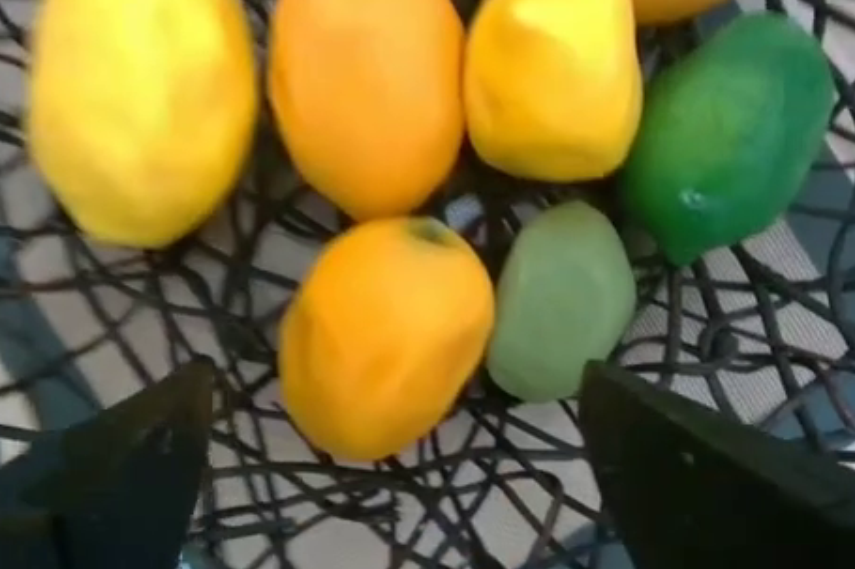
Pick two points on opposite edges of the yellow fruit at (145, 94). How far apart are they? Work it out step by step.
Real span ≈ 5.9 cm
Opposite edges: (29, 85), (256, 103)
Apparent span = √((256 - 29)² + (103 - 85)²) = 228 px
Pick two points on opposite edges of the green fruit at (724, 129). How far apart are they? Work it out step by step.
Real span ≈ 5.0 cm
Opposite edges: (673, 67), (787, 204)
Apparent span = √((787 - 673)² + (204 - 67)²) = 178 px
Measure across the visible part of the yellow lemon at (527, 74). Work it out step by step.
Real span ≈ 4.3 cm
Opposite edges: (465, 74), (639, 74)
Apparent span = 639 - 465 = 174 px
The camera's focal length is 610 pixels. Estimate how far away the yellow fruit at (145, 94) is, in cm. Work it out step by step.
Distance from the camera = focal length × real span / apparent span = 610 × 5.9 / 228 = 15.8 cm
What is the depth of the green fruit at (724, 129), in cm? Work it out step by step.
Distance from the camera = focal length × real span / apparent span = 610 × 5.0 / 178 = 17.1 cm
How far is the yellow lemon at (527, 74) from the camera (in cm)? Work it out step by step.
Distance from the camera = focal length × real span / apparent span = 610 × 4.3 / 174 = 15.1 cm
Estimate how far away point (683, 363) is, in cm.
21.3
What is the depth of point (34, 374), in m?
0.230
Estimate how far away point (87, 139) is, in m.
0.156
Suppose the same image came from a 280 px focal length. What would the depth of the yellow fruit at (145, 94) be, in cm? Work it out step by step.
Distance from the camera = focal length × real span / apparent span = 280 × 5.9 / 228 = 7.2 cm
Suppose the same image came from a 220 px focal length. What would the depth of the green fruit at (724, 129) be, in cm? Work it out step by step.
Distance from the camera = focal length × real span / apparent span = 220 × 5.0 / 178 = 6.2 cm
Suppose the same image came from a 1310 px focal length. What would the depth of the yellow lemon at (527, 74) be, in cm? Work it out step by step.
Distance from the camera = focal length × real span / apparent span = 1310 × 4.3 / 174 = 32.4 cm
